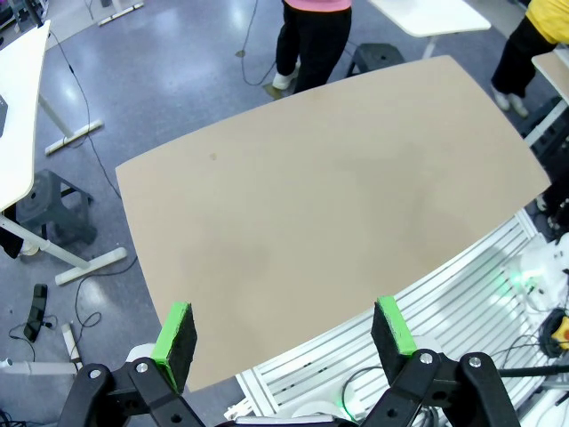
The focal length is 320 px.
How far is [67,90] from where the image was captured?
2123 mm

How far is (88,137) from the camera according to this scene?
6.295 ft

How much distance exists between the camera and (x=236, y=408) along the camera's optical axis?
1.228 metres

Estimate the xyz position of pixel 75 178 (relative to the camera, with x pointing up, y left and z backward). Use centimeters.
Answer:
(27.0, 136.2, -179.6)

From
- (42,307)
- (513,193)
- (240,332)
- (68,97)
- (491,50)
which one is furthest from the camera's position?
(491,50)

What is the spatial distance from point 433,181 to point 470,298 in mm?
356

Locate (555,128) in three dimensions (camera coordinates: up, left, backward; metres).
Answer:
(0.725, -2.165, -1.829)

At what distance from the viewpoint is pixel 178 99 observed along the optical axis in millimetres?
2021

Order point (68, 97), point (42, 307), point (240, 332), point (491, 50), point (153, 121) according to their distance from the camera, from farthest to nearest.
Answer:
1. point (491, 50)
2. point (68, 97)
3. point (153, 121)
4. point (42, 307)
5. point (240, 332)

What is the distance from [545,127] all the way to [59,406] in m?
3.205

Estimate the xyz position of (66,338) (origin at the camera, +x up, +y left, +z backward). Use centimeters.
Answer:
(-64.1, 117.1, -137.9)

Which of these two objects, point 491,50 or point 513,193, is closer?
point 513,193

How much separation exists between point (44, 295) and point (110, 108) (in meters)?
1.360

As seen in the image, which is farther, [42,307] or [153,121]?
[153,121]

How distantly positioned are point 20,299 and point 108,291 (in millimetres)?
703

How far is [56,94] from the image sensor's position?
6.918 ft

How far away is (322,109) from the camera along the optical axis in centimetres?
86.1

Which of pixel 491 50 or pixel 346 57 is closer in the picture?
pixel 346 57

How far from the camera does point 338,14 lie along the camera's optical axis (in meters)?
1.048

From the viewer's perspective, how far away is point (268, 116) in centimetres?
84.9

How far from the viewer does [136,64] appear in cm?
218.3

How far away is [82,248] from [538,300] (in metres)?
2.144

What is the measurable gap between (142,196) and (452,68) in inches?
43.40
